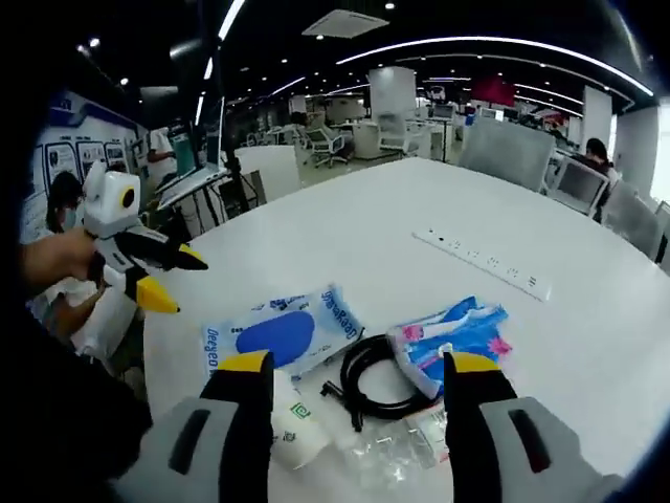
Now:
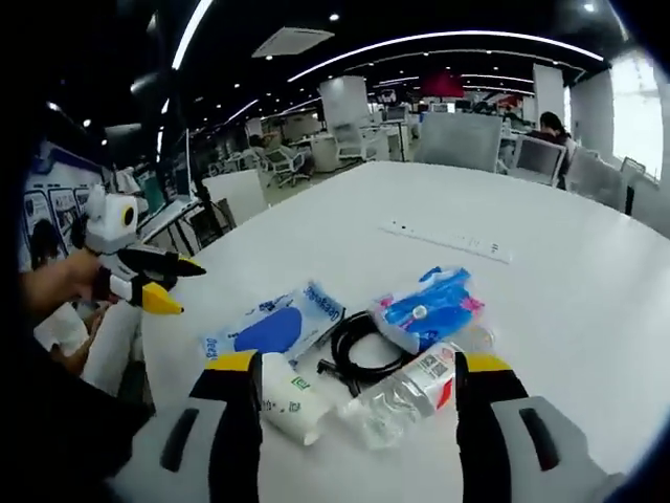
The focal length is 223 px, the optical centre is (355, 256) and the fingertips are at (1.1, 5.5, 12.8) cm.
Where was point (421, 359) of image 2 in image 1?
[436, 411]
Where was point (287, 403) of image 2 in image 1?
[282, 432]
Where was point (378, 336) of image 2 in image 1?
[393, 366]
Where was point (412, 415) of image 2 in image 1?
[414, 464]
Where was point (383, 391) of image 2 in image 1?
[389, 435]
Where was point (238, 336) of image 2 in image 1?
[242, 333]
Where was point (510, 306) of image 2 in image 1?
[537, 354]
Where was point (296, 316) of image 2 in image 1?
[309, 324]
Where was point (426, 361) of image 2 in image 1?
[442, 413]
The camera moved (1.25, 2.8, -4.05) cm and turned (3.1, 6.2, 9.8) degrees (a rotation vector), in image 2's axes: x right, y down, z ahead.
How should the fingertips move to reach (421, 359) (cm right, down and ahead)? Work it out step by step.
Same point in image 1: (436, 411)
Lens distortion: too large to triangulate
Estimated depth ≈ 18.4 cm
Right of the camera ≈ 6.2 cm
Down from the camera ≈ 9.6 cm
Offset = (right, down, depth) - fingertips = (6.2, 9.6, 18.4) - (1.1, 5.5, 12.8) = (5.1, 4.1, 5.6) cm
Between the fingers? no
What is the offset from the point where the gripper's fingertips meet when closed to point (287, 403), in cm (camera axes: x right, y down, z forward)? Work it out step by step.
Same point in image 1: (282, 432)
Lens distortion: too large to triangulate
Estimated depth ≈ 15.9 cm
Right of the camera ≈ -6.0 cm
Down from the camera ≈ 13.2 cm
Offset = (right, down, depth) - fingertips = (-6.0, 13.2, 15.9) - (1.1, 5.5, 12.8) = (-7.1, 7.7, 3.1) cm
Between the fingers? no
